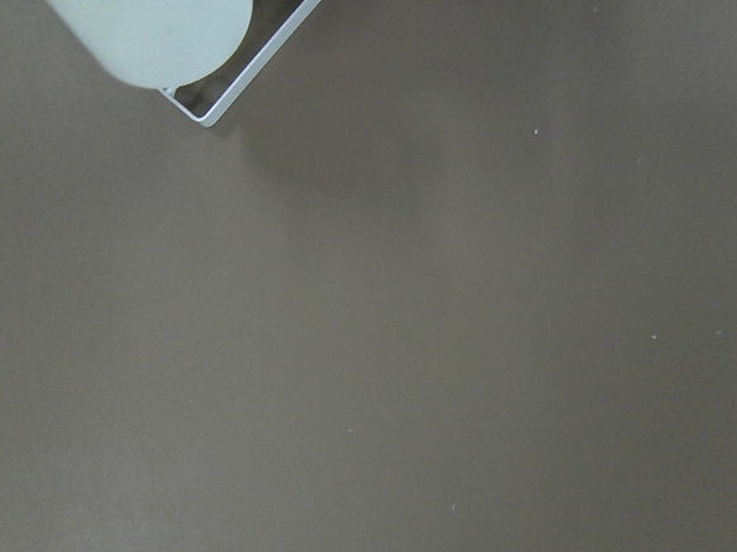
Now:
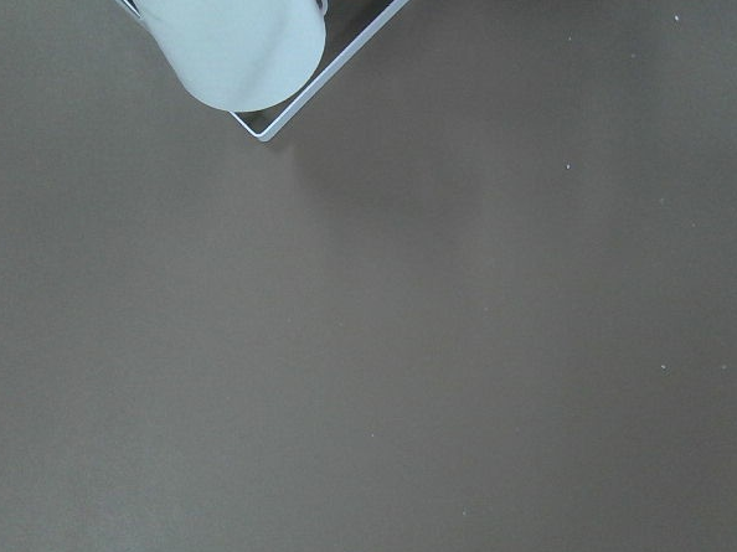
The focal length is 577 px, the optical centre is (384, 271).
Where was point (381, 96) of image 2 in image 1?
[330, 69]
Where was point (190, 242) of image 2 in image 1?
[135, 241]
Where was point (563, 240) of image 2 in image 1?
[537, 209]
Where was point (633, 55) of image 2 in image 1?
[595, 8]
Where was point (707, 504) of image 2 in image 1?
[713, 481]
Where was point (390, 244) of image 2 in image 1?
[351, 228]
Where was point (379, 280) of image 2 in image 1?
[342, 267]
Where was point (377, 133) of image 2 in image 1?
[329, 109]
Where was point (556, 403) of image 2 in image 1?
[542, 385]
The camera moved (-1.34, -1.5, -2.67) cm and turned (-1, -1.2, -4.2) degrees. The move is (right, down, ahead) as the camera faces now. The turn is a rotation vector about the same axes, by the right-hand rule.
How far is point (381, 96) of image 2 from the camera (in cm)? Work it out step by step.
Same point in image 1: (330, 69)
Lens distortion: small
Corrected for the turn = (330, 69) rotated by (1, 1.2, 4.2) degrees = (357, 55)
Parallax in y = 55 - 96 = -41 px
Pixels from centre = 55 - 271 = -216 px
Depth = (focal length * move down - pixels from centre * move ahead) / parallax = (577 * (-1.5) - (-216) * (-2.67)) / (-41) = (-865.5 - 576.72) / (-41) = -1442.22 / (-41) = 35.2 cm
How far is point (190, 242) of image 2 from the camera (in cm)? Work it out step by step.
Same point in image 1: (135, 241)
Lens distortion: small
Corrected for the turn = (135, 241) rotated by (1, 1.2, 4.2) degrees = (152, 214)
Parallax in x = 152 - 190 = -38 px
Pixels from centre = 152 - 384 = -232 px
Depth = (focal length * move right - pixels from centre * move ahead) / parallax = (577 * (-1.34) - (-232) * (-2.67)) / (-38) = (-773.18 - 619.44) / (-38) = -1392.62 / (-38) = 36.6 cm
